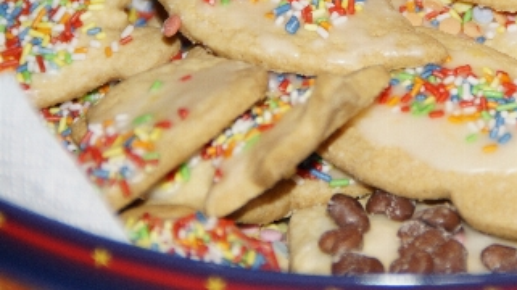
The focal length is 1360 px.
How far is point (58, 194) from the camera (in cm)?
28.3
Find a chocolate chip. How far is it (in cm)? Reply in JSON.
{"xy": [356, 265], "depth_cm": 28.9}
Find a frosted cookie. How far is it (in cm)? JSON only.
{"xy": [496, 145], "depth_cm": 30.3}
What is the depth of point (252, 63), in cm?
31.4
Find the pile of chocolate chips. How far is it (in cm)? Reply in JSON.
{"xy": [413, 236], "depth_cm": 30.0}
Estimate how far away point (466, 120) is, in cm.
30.9
